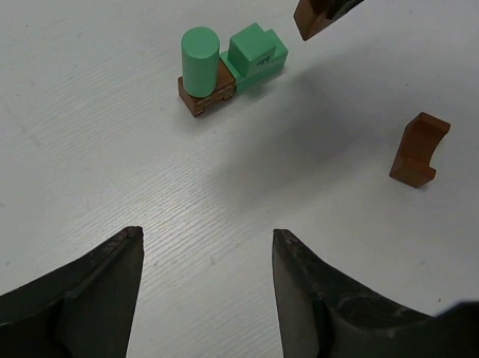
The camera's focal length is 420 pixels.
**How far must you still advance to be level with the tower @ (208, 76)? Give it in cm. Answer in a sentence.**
For the fingertips to be even with the tower @ (208, 76), the arm must advance 20.6 centimetres.

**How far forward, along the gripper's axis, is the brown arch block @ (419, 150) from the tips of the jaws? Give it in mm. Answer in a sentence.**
Projected onto the approach axis, the distance from the fingertips to the brown arch block @ (419, 150) comes to 190 millimetres.

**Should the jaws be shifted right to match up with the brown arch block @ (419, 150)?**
Yes.

